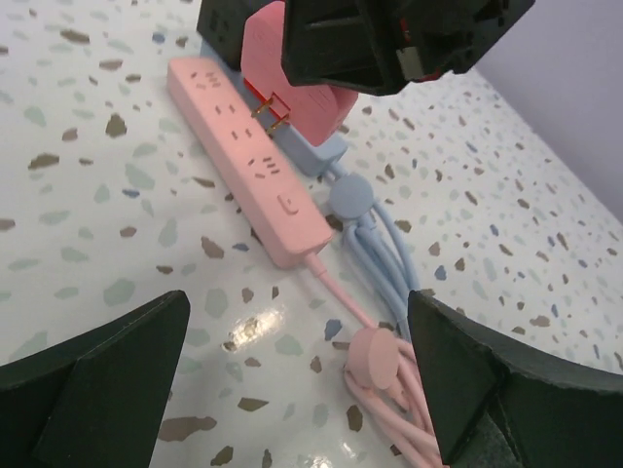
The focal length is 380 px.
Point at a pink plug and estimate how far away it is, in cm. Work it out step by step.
Position in the image: (314, 109)
Opposite edges: (245, 27), (331, 134)
Size in pixels = √((331 − 245)² + (134 − 27)²) = 137 px
Physical size ≈ 6.7 cm
Depth = focal length × physical size / size in pixels = 380 × 6.7 / 137 = 18.6 cm
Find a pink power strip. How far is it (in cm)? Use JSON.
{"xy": [286, 219], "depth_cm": 27.2}
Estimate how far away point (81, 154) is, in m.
0.26
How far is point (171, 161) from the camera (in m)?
0.29
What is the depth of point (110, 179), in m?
0.26
